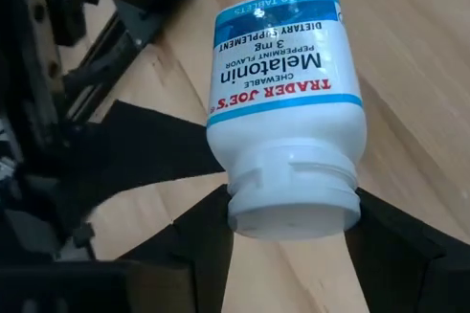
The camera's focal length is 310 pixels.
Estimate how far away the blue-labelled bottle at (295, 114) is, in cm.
9.3
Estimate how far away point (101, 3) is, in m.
0.518
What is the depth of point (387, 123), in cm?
28.6
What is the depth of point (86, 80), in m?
0.469
